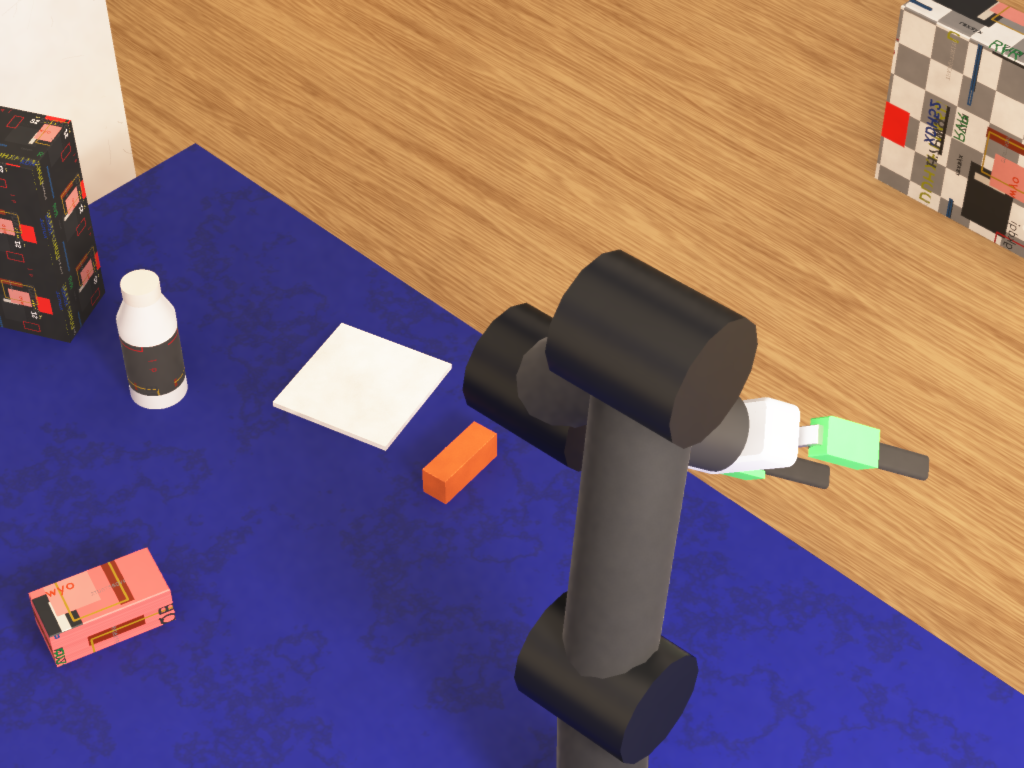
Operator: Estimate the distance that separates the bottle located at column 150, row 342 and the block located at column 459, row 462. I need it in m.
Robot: 0.26
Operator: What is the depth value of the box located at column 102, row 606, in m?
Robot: 1.45
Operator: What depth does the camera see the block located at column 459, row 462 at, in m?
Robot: 1.56
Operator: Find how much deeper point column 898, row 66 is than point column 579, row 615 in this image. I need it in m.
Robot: 1.68
